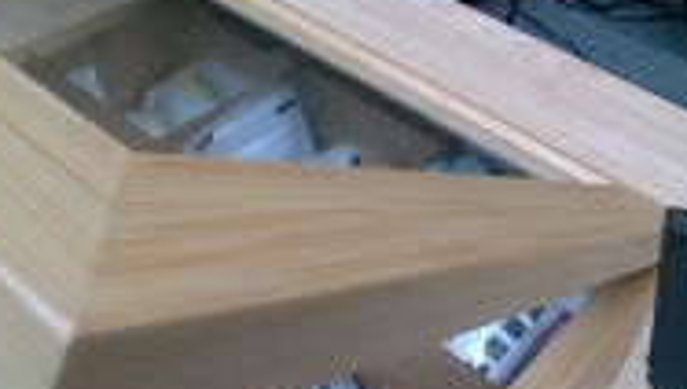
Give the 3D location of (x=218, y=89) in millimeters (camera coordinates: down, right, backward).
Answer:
(-43, -51, -330)

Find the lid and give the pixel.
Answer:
(152, 251)

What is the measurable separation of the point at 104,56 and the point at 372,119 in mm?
107

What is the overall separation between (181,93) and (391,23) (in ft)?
0.593

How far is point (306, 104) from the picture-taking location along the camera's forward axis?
0.304 metres

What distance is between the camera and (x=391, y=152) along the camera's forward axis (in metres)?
0.289

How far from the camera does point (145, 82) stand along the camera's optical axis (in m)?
0.331

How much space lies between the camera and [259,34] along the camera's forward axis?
318 millimetres

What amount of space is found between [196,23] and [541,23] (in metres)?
1.550

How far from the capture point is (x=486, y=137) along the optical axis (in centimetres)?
26.9

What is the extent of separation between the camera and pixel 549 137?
1.314 ft

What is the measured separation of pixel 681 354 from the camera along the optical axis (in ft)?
0.299

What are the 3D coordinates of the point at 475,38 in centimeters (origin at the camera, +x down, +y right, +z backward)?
(-9.2, 7.8, -46.8)

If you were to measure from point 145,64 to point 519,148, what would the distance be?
159 mm

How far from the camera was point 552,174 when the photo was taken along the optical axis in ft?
0.847
